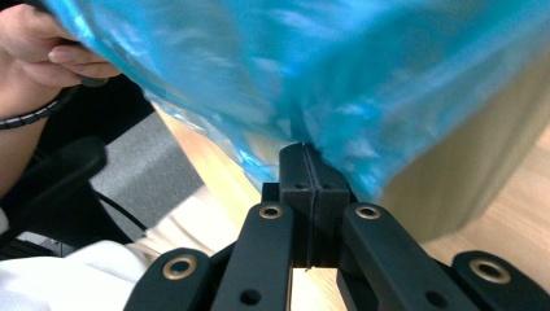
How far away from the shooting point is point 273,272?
0.176 ft

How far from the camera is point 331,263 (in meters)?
0.09

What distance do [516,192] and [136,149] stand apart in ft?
4.68

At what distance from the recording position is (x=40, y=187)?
1.248ft

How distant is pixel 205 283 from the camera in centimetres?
5.7

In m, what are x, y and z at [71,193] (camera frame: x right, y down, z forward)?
(-0.290, 0.055, 0.400)

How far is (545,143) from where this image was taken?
0.635 feet

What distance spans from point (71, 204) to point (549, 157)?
525 mm

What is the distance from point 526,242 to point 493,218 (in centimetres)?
1.9

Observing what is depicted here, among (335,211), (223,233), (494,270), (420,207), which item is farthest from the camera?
(223,233)

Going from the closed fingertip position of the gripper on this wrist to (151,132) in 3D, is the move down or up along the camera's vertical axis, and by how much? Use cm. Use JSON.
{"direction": "up", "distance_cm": 11.8}

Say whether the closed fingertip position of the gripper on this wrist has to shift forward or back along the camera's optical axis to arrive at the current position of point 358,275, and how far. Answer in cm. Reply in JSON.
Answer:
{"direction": "back", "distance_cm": 3.7}

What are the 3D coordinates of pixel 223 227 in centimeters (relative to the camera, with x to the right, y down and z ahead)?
(-4.5, 6.4, 25.1)

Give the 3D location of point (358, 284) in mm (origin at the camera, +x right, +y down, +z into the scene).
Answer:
(23, 35, 76)

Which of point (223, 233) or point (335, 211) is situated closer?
point (335, 211)

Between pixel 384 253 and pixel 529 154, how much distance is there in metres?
0.20

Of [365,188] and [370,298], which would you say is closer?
[370,298]

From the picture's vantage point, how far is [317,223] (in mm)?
82

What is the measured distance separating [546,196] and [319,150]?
0.560ft

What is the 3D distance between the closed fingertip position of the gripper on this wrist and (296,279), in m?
0.12

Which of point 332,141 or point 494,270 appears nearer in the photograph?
point 494,270

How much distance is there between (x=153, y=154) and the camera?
128.1 centimetres

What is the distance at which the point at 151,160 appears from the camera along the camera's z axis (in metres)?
1.27

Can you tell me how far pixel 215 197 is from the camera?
264mm

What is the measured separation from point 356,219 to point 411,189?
83 millimetres

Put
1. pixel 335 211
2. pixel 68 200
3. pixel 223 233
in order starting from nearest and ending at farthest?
1. pixel 335 211
2. pixel 223 233
3. pixel 68 200

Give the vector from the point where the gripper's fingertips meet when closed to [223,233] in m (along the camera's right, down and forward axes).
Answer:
(-0.053, 0.062, 0.135)
